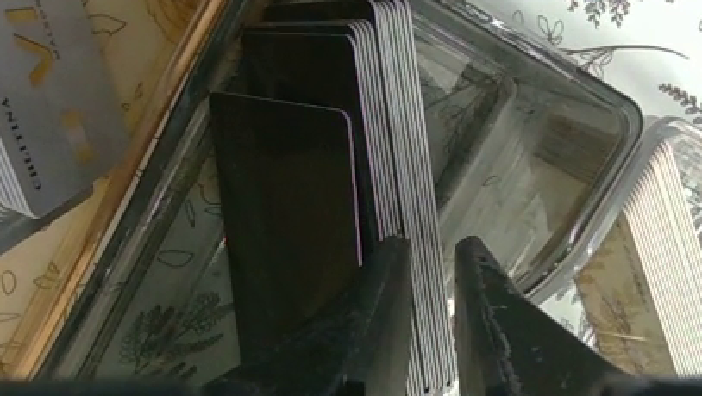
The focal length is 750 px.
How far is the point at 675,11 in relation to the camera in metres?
0.201

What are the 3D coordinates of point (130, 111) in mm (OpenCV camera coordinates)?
(-55, -22, 195)

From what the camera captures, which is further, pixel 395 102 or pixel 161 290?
pixel 161 290

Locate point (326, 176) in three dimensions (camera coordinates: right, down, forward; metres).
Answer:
(-0.004, -0.004, 0.142)

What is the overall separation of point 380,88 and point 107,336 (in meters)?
0.117

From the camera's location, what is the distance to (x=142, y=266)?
0.675ft

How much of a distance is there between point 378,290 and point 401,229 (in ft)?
0.109

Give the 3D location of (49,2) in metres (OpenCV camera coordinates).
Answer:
(-0.066, -0.044, 0.171)

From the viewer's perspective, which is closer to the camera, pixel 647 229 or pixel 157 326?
pixel 647 229

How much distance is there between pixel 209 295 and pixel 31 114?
0.075 m

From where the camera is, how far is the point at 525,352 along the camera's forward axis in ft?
0.282

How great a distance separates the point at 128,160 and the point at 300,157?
57 millimetres

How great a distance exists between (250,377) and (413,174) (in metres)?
0.068

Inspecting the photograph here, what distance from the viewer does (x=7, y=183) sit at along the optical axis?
0.142 meters

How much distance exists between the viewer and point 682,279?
160 mm

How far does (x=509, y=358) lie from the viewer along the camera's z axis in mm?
84

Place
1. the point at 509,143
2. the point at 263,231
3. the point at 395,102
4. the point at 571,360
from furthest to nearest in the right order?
1. the point at 509,143
2. the point at 263,231
3. the point at 395,102
4. the point at 571,360

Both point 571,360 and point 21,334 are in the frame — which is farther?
point 21,334

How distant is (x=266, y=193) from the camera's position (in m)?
0.165

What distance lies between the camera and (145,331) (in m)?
0.210

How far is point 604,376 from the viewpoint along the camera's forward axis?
0.077m

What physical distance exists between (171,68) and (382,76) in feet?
0.221

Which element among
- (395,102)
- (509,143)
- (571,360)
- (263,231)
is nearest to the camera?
(571,360)
